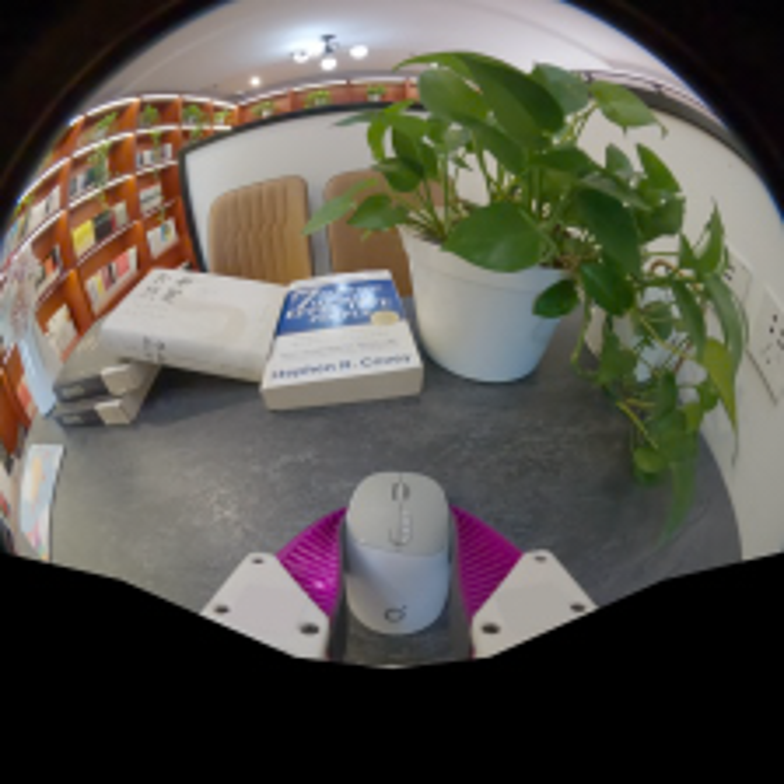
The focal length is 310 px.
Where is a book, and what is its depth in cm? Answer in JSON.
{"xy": [337, 337], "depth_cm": 28.7}
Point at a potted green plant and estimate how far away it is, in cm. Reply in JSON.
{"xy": [484, 288], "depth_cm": 20.0}
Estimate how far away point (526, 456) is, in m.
0.224
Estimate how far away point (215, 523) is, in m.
0.185
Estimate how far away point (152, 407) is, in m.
0.267
